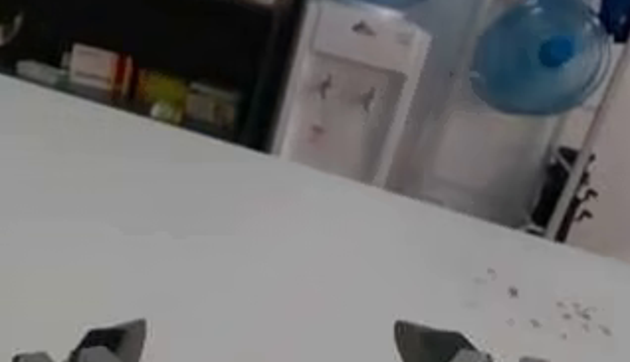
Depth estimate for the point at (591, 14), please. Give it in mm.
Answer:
1570 mm
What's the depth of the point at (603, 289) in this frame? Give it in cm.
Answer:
59.2 cm
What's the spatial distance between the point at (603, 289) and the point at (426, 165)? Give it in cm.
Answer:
140.5 cm
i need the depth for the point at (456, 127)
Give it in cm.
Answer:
195.1 cm
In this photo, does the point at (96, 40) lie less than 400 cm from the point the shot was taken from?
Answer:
Yes
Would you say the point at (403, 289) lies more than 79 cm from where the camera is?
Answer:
No
